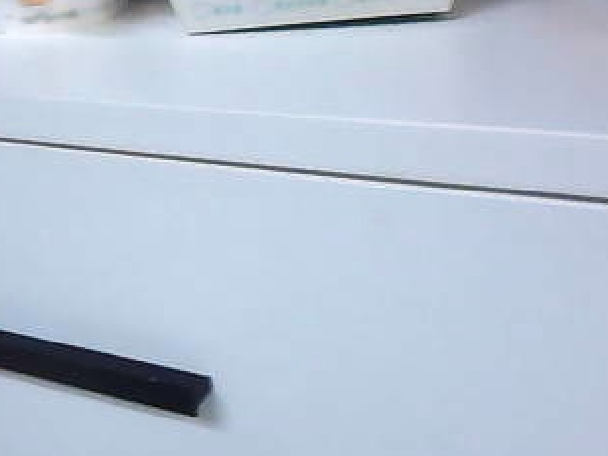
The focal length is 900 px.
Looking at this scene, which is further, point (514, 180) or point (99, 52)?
point (99, 52)

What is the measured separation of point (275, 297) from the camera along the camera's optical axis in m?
0.305

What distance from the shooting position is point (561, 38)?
1.064 feet

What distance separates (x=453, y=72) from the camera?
29.8cm

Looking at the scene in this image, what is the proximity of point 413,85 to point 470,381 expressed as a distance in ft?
0.311

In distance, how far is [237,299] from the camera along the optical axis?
1.023 ft

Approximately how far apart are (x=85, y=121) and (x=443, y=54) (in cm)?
12.4

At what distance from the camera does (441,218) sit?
0.268 metres

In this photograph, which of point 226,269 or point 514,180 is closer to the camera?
point 514,180

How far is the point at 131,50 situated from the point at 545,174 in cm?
17.4

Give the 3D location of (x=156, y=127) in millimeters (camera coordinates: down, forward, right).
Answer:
(-33, 292, -48)

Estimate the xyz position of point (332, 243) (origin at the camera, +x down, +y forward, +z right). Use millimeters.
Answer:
(5, 286, 9)

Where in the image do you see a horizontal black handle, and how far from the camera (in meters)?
[60,366], 0.347 meters

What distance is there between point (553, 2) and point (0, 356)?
0.857 feet

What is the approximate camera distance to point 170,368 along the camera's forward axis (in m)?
0.339

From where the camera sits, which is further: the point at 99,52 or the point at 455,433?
the point at 99,52

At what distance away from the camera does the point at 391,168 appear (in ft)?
0.878

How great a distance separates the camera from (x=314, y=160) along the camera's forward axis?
276mm
